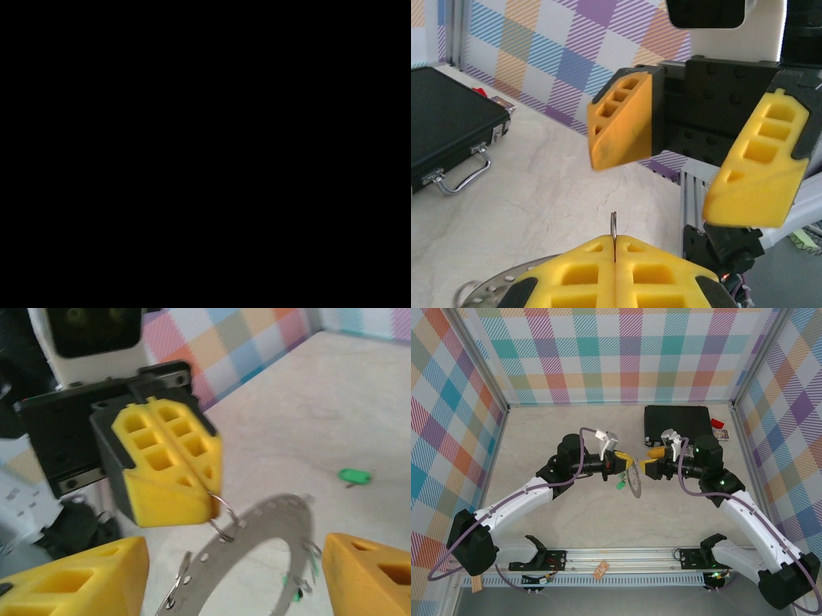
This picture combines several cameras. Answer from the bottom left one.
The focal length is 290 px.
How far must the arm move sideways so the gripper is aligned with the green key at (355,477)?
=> It comes to 18.8 cm right.
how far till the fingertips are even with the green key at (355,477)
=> The green key at (355,477): 30.0 cm.
